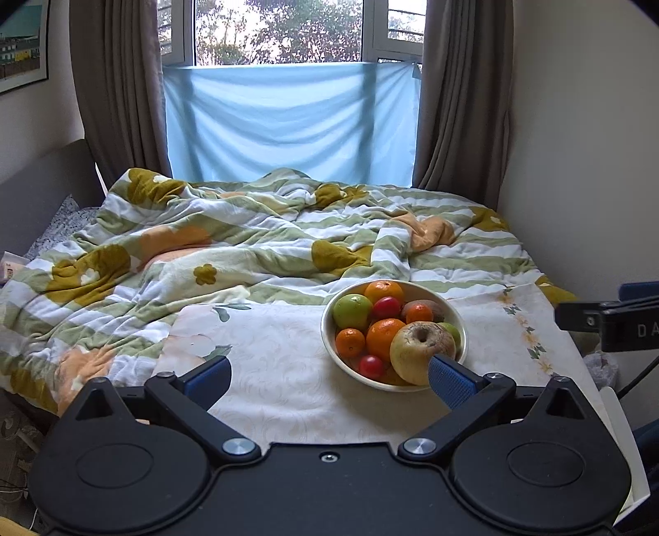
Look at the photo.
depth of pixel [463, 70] The estimated depth of pixel [463, 70] from the camera is 99.4 centimetres.
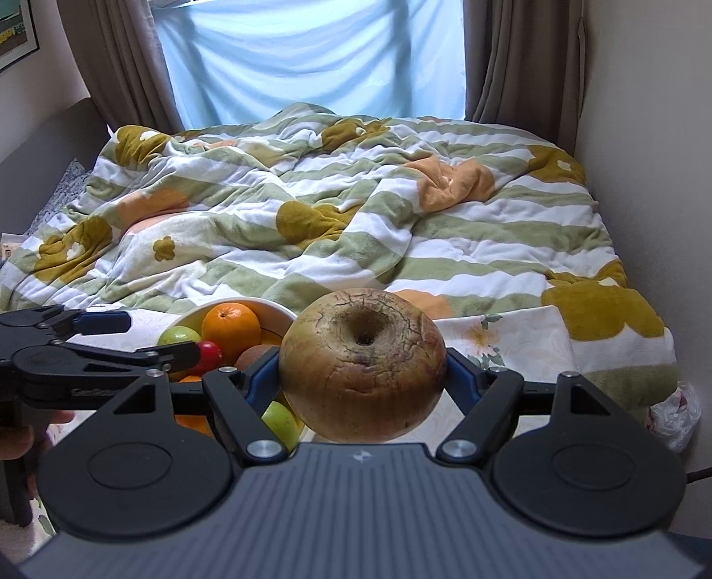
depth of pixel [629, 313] The estimated depth of pixel [629, 313] from the camera is 36.4 centimetres.
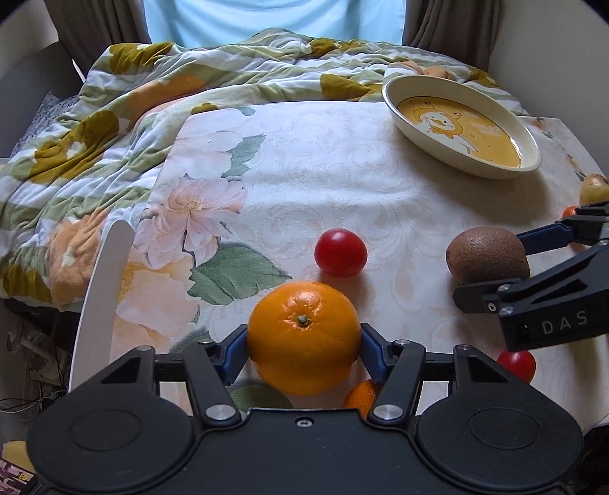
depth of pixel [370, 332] The estimated depth of pixel [370, 332] from the camera is 12.3 centimetres.
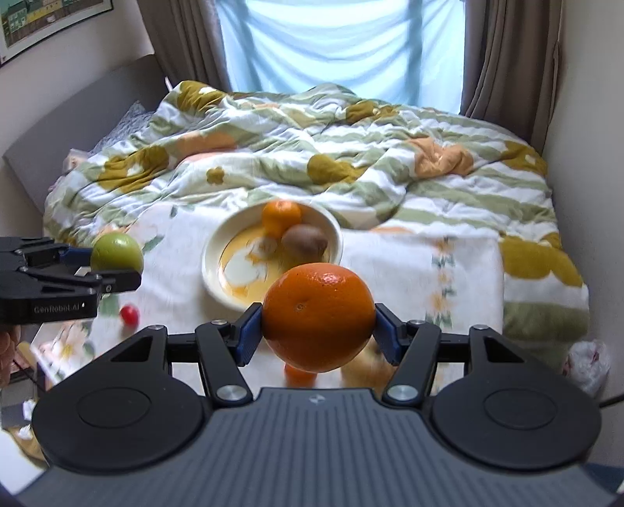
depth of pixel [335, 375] The estimated depth of pixel [335, 375] from the camera is 29.1 centimetres.
